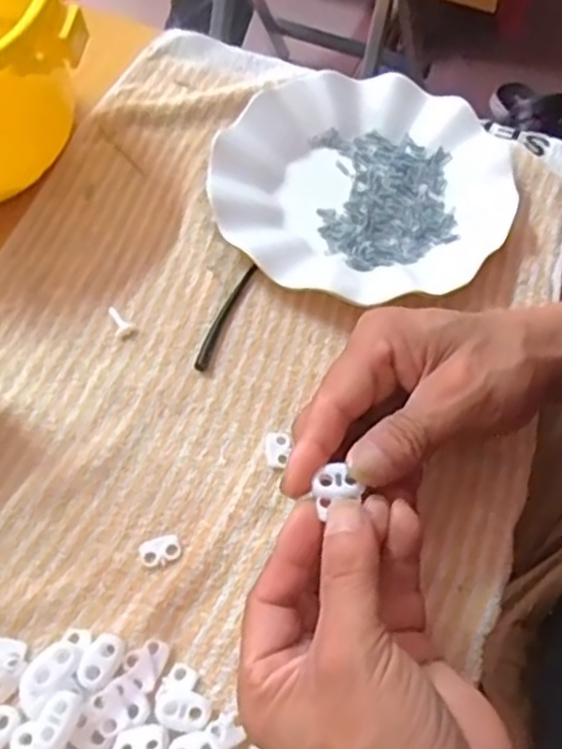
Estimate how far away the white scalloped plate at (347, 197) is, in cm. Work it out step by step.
Edges: (205, 189), (517, 189)
True size ≈ 19.3 cm
Apparent size = 517 - 205 = 312 px
Focal length ≈ 730 px
Depth = focal length * true size / apparent size = 730 * 19.3 / 312 = 45.2 cm
